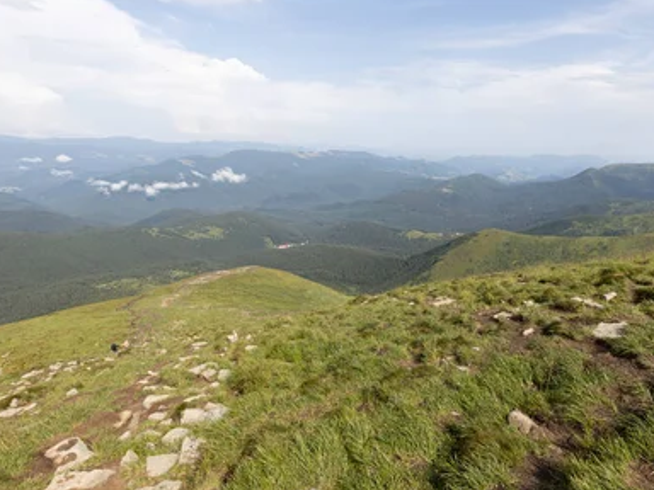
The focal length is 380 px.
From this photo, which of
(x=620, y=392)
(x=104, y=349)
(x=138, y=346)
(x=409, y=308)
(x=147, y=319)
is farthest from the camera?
(x=147, y=319)

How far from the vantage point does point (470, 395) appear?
6726mm

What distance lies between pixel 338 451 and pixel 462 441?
6.61 feet

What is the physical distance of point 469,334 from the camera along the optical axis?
10.1m

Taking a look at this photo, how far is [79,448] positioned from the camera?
29.4 ft

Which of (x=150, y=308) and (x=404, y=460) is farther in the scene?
(x=150, y=308)

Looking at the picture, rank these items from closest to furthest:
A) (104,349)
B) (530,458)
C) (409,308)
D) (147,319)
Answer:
(530,458) < (409,308) < (104,349) < (147,319)

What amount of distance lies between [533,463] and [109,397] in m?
12.1

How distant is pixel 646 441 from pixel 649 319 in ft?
17.3

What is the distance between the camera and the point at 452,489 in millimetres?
4419

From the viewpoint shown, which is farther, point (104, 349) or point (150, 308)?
point (150, 308)

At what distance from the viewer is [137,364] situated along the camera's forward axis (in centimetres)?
1652

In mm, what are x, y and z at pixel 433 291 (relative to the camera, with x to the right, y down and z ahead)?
(5318, 2365, 17743)

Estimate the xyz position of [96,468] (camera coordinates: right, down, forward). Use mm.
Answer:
(-4401, 4453, 8073)

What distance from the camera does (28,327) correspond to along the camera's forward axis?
6505cm

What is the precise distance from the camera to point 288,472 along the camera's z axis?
5.93 metres

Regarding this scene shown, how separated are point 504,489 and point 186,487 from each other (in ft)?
17.2

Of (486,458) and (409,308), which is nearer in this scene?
(486,458)

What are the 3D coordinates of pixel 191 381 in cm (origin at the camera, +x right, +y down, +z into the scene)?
(-393, 423, 1211)

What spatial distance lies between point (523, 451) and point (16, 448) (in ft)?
36.7

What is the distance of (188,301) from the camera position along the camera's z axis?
6411 centimetres

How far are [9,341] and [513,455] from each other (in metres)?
66.0

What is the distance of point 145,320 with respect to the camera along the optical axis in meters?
43.4
